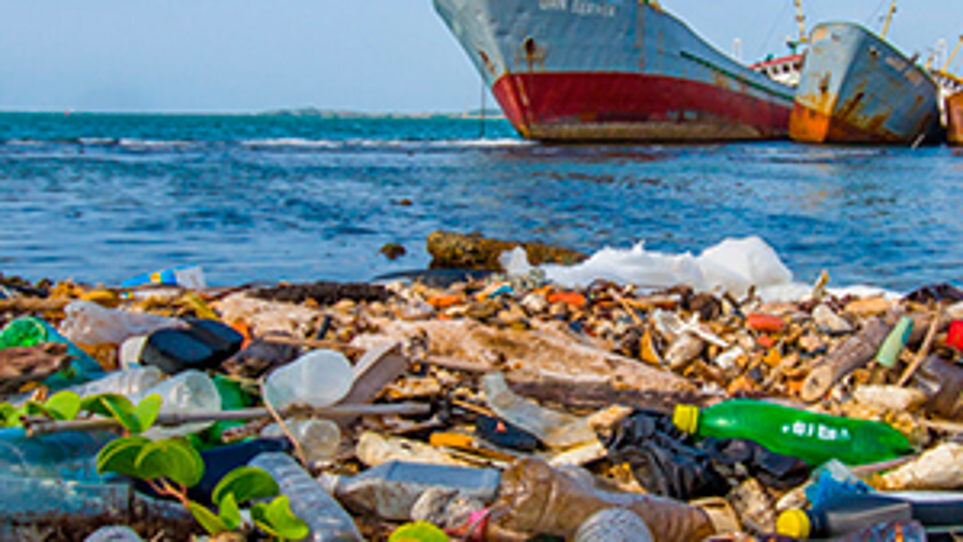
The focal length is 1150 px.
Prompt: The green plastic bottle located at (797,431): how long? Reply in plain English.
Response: Maybe 0.199 metres.

